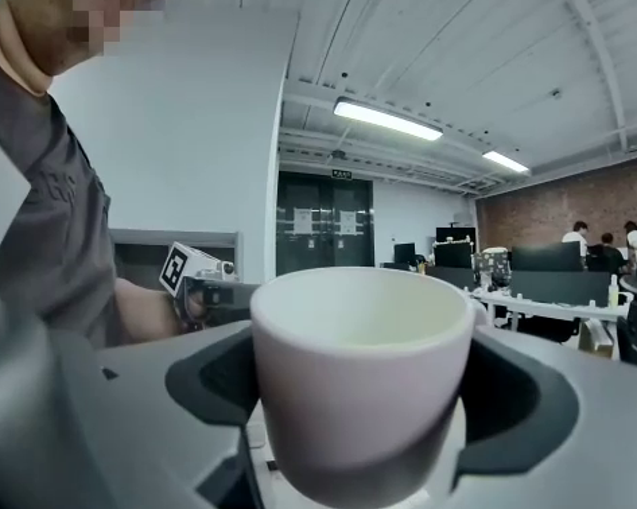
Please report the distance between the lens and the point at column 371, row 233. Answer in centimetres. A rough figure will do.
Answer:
~404 centimeters.
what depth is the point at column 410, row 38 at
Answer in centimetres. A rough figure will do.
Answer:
~95 centimeters.
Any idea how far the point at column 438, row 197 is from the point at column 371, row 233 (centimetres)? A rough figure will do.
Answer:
~201 centimeters.
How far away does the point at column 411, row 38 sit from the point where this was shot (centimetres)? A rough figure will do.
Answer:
~95 centimeters.
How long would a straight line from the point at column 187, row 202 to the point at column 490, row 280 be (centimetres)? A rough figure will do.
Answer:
~251 centimeters.
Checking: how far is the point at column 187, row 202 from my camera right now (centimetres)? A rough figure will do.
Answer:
~86 centimeters.
